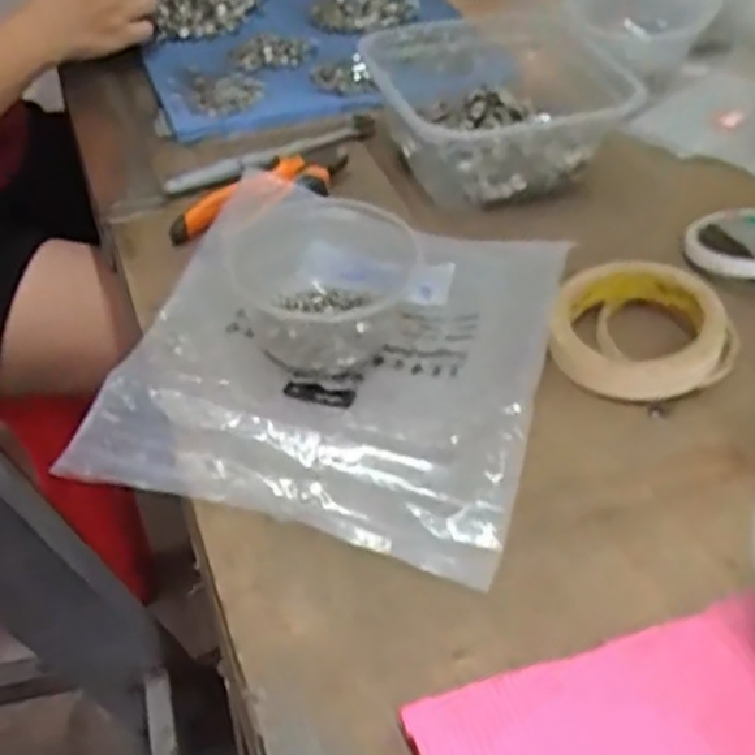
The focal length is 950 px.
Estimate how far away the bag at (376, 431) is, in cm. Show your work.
Opposite edges: (106, 379), (517, 493)
Real span: about 25.1 cm
Span in the image = sqrt((517 - 106)^2 + (493 - 379)^2) = 427 px
Distance = focal length * real span / span in the image = 950 * 25.1 / 427 = 55.8 cm
